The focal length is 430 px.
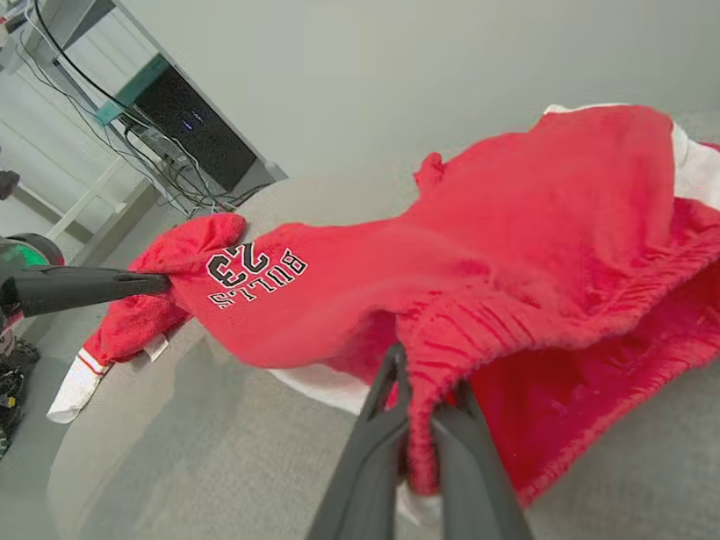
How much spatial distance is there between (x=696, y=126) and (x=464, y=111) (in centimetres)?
43.0

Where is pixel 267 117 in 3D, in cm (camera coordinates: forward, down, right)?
(94.3, -32.2, -19.3)

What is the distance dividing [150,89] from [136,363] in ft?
3.878

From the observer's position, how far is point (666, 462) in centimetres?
15.0

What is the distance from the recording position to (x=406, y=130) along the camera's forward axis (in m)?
0.764

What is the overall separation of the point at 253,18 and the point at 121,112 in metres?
0.841

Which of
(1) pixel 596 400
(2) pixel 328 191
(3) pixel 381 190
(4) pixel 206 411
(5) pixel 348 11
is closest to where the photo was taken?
(1) pixel 596 400

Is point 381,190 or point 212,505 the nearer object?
point 212,505

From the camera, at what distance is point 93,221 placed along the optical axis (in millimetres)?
2213

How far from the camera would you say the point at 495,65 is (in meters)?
0.568

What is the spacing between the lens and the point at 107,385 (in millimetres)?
481

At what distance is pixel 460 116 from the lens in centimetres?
67.0

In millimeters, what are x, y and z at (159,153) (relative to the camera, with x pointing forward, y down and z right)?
(1547, -394, -673)

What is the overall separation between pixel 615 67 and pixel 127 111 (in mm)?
1320

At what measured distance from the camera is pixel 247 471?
0.899 feet

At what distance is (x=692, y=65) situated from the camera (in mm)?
433

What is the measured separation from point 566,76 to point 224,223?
464 mm

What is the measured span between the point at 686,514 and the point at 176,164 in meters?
1.695

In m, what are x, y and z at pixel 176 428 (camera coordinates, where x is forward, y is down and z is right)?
(0.351, 0.123, -0.141)

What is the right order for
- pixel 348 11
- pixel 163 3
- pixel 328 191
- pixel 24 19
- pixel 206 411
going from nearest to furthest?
1. pixel 206 411
2. pixel 328 191
3. pixel 348 11
4. pixel 163 3
5. pixel 24 19

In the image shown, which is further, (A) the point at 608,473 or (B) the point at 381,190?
(B) the point at 381,190

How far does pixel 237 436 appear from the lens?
300 mm
